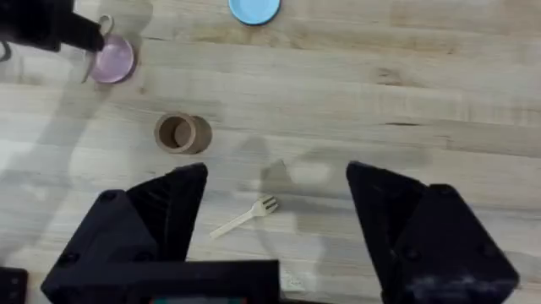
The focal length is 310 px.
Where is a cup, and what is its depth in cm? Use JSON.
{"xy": [179, 133], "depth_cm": 46.3}
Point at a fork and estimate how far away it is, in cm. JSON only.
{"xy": [244, 217], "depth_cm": 46.7}
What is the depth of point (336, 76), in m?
0.475
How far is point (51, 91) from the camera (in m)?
0.492
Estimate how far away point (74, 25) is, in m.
0.368
